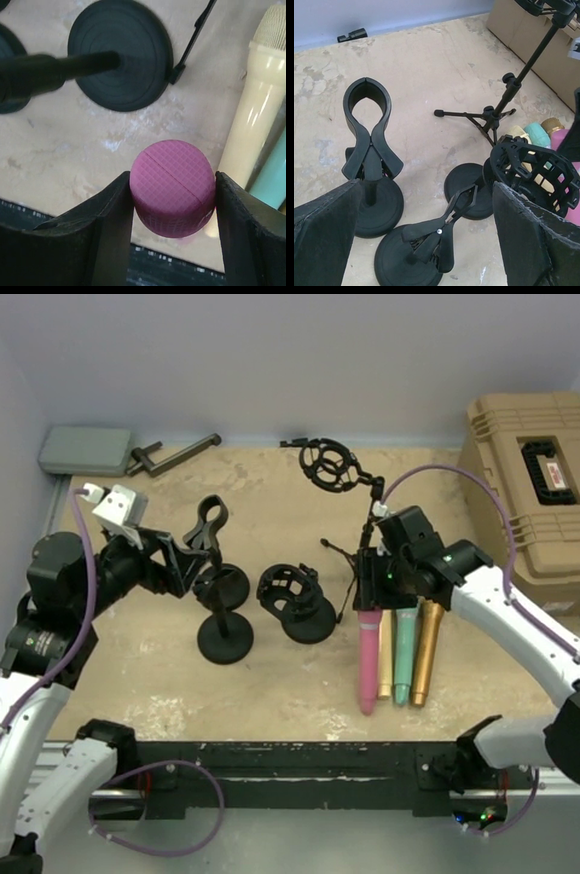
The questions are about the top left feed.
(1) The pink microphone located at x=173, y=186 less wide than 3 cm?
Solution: no
